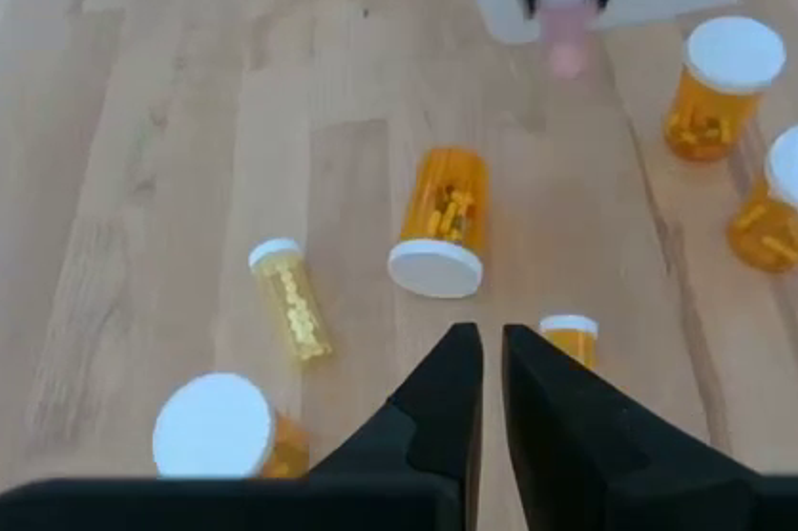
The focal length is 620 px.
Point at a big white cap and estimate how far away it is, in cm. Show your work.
Location: (212, 438)
Edge pixels: (155, 425), (273, 425)
Size in pixels = 273 − 155 = 118 px
True size ≈ 4.5 cm
Depth = focal length × true size ÷ size in pixels = 620 × 4.5 ÷ 118 = 23.6 cm
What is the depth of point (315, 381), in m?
0.301
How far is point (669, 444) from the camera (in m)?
0.064
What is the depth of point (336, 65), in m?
0.398
